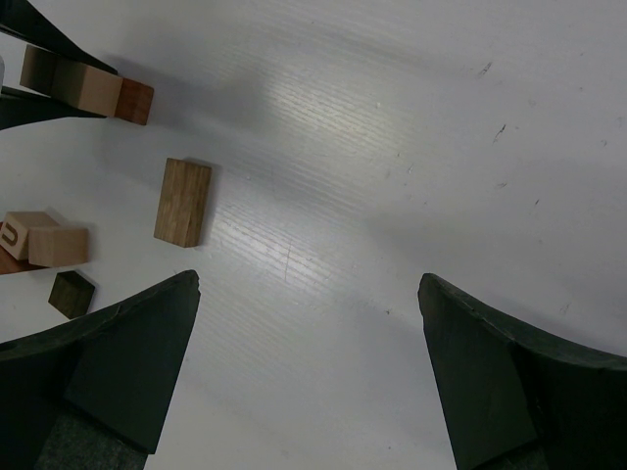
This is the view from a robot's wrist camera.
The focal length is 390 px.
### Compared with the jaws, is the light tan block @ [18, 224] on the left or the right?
Left

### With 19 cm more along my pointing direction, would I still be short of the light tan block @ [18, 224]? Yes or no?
No

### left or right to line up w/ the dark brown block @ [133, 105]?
Left

